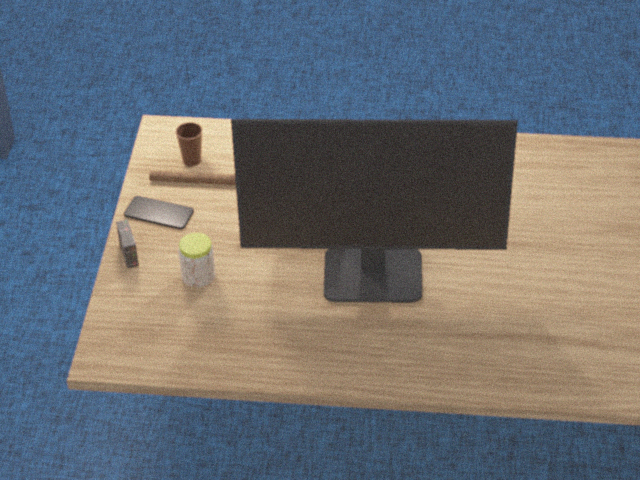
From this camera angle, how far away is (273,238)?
3.383 metres

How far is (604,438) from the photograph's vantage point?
13.448 ft

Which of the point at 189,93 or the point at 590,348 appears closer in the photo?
the point at 590,348

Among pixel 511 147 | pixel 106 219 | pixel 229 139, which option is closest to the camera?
pixel 511 147

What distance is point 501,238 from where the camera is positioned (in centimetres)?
336.2

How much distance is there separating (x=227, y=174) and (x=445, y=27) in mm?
1975

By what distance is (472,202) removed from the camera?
10.799ft

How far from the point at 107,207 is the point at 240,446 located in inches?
41.46

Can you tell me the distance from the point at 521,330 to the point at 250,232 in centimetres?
62.6

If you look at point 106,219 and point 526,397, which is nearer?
point 526,397

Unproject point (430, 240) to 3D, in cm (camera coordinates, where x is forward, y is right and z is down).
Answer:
(337.3, 24.2, 0.1)

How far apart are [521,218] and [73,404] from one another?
140.1cm

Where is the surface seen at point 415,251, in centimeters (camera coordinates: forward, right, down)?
(350.0, 21.7, 2.6)

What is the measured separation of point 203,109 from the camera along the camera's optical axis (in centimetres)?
514.0

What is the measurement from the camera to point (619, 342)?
3300mm

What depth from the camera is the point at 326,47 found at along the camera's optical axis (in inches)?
211.64

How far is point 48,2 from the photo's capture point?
220.73 inches
